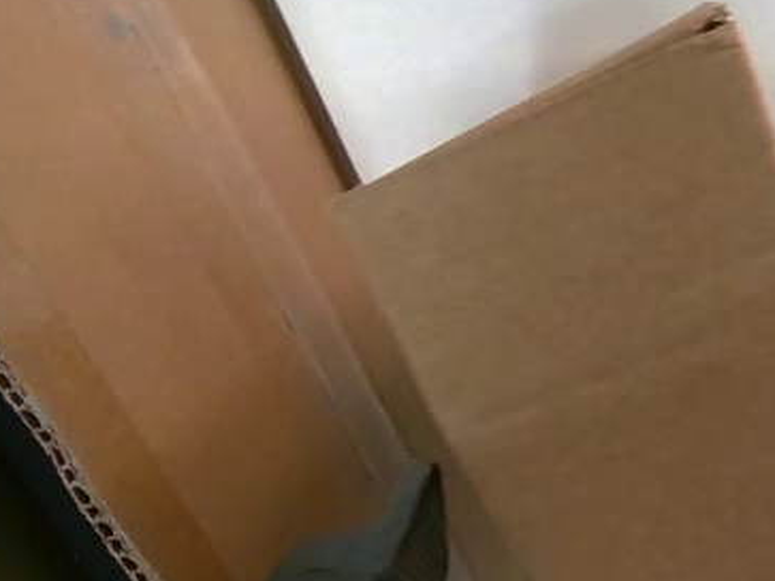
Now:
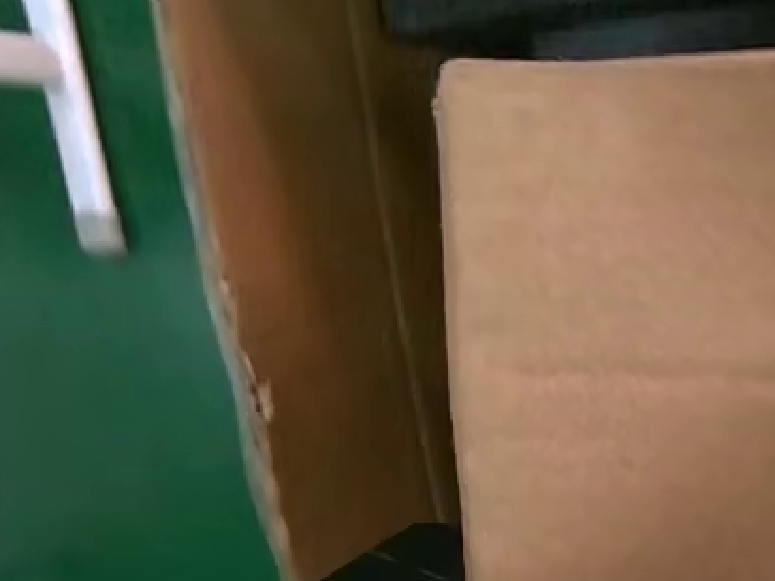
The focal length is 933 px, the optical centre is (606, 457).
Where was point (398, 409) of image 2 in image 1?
out of view
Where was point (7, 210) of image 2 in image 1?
out of view
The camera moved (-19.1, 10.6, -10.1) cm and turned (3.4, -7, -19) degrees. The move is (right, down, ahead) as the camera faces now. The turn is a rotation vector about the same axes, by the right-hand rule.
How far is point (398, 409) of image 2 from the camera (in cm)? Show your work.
Same point in image 1: out of view, so can't triangulate
Depth by eye ≈ 51.3 cm
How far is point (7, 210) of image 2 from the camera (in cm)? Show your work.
Same point in image 1: out of view, so can't triangulate
Depth by eye ≈ 117.6 cm
